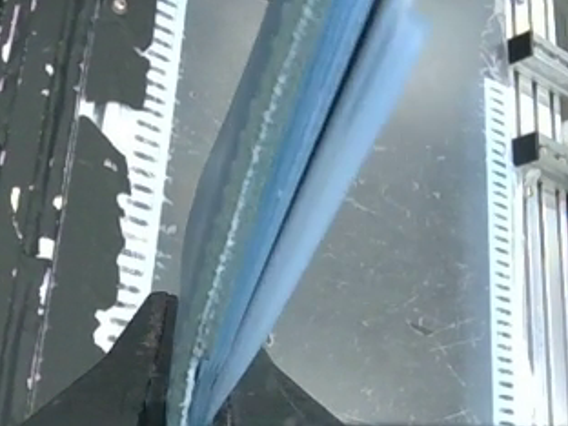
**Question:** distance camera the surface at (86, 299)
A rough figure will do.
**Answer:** around 0.46 m

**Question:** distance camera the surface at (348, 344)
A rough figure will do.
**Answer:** around 0.58 m

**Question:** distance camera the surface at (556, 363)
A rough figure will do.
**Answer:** around 0.75 m

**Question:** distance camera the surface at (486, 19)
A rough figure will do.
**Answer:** around 0.81 m

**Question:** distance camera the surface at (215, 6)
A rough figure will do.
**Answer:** around 0.58 m

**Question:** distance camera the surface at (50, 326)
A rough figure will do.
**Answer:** around 0.44 m

